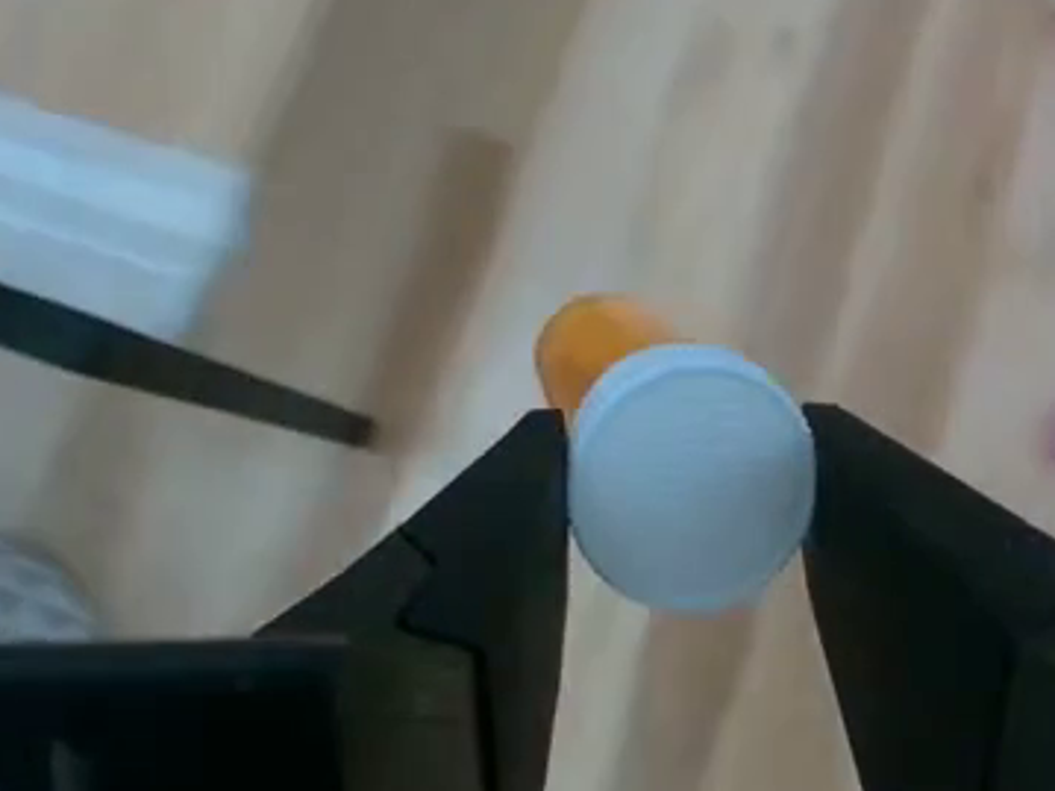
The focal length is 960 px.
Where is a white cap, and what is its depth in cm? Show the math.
Location: (692, 439)
Edges: (690, 345), (690, 610)
Apparent span = 610 - 345 = 265 px
Physical span ~ 2.8 cm
Depth = focal length * physical span / apparent span = 960 * 2.8 / 265 = 10.1 cm
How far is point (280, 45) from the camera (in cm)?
21.8
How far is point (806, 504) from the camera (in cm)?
9.9
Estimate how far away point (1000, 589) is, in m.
0.065
